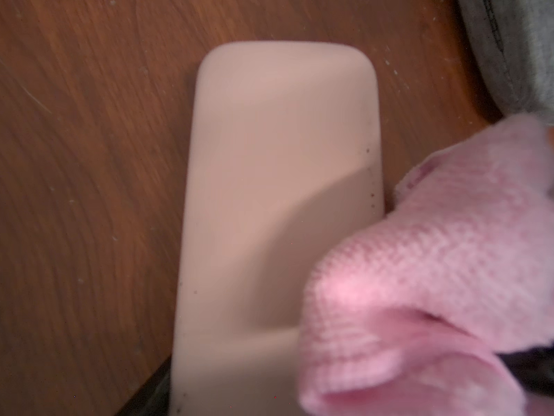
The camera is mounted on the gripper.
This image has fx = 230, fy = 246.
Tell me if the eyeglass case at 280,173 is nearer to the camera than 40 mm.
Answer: Nope
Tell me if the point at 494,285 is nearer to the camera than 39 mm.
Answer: Nope
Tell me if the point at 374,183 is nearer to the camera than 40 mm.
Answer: Nope
